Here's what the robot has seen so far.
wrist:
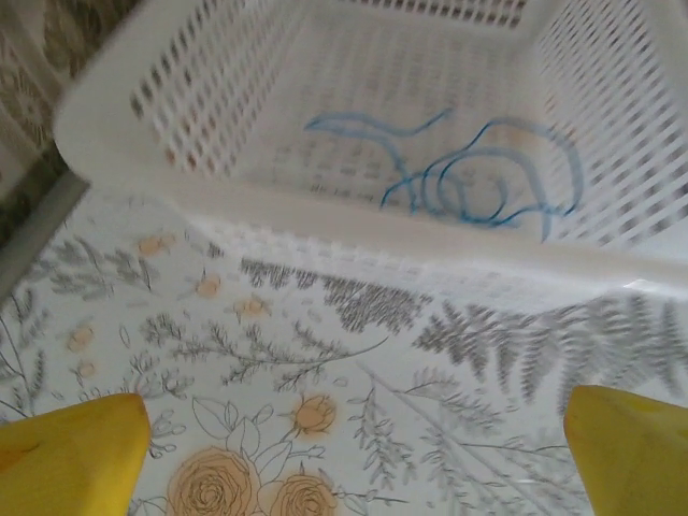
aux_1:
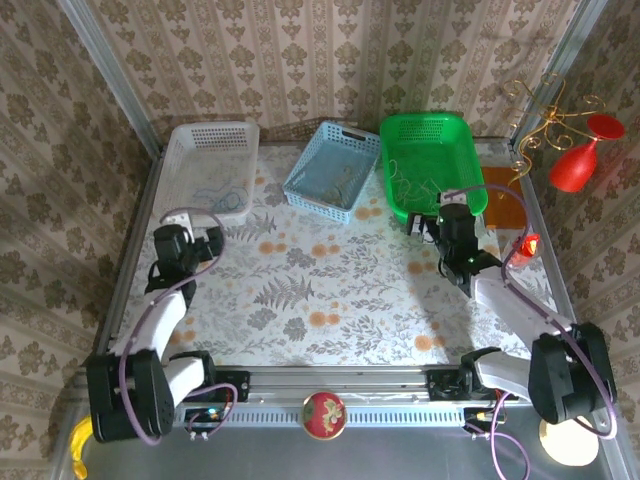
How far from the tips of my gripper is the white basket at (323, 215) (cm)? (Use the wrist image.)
6.6

